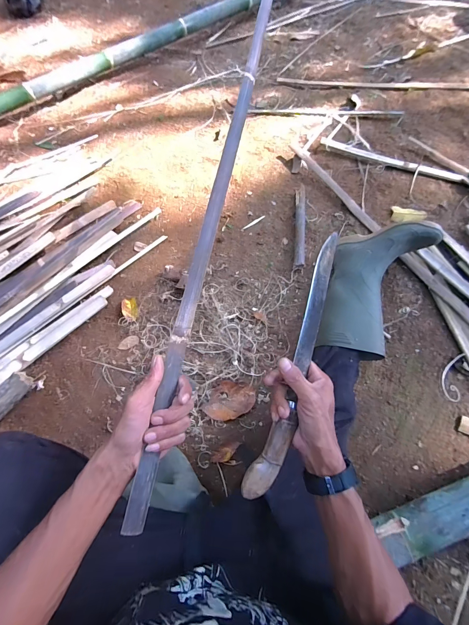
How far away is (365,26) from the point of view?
1.592m

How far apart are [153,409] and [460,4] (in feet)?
8.528

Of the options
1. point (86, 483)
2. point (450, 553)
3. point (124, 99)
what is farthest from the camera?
point (124, 99)

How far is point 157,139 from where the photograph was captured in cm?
122.4

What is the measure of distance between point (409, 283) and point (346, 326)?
11.60 inches

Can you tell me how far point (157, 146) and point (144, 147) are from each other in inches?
2.13

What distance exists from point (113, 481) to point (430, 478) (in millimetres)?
700

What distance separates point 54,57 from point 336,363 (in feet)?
6.793

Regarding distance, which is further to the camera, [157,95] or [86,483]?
[157,95]

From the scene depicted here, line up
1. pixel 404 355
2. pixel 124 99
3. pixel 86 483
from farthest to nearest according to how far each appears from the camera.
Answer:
pixel 124 99, pixel 404 355, pixel 86 483

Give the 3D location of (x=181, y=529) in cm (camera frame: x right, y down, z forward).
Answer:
(-7.8, 31.9, 44.4)

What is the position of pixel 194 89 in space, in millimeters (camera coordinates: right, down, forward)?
(-182, -1017, 1377)

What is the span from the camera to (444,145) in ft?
3.727

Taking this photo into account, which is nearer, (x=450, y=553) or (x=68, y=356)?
(x=450, y=553)

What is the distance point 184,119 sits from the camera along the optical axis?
1266 mm

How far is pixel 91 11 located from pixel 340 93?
1.600m

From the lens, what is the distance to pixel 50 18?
1.712 metres

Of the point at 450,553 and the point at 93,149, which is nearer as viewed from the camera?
the point at 450,553

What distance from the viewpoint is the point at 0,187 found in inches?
43.52

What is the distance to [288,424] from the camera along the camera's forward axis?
38.6 centimetres

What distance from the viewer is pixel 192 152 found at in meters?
1.163

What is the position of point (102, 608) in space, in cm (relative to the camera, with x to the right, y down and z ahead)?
(-16.0, 36.0, 36.7)

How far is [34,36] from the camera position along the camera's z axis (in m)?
1.626
